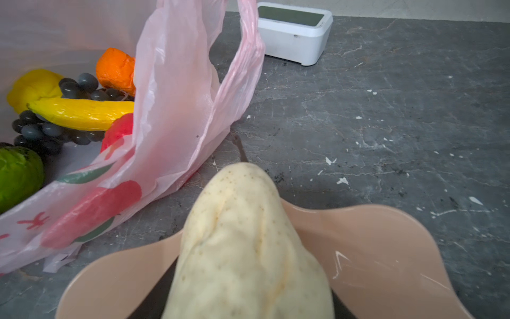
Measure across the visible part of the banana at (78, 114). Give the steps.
Real size ≈ 2.9 cm
Opposite edges: (78, 129), (80, 99)
Size in pixels = √((80 − 78)² + (129 − 99)²) = 30 px
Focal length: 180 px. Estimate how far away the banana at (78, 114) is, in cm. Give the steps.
Distance from the camera = focal length × real size ÷ size in pixels = 180 × 2.9 ÷ 30 = 17.4 cm
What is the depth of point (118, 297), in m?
0.099
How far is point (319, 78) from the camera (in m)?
0.268
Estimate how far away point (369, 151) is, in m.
0.198
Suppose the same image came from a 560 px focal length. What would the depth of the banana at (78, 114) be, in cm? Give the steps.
Distance from the camera = focal length × real size ÷ size in pixels = 560 × 2.9 ÷ 30 = 54.1 cm
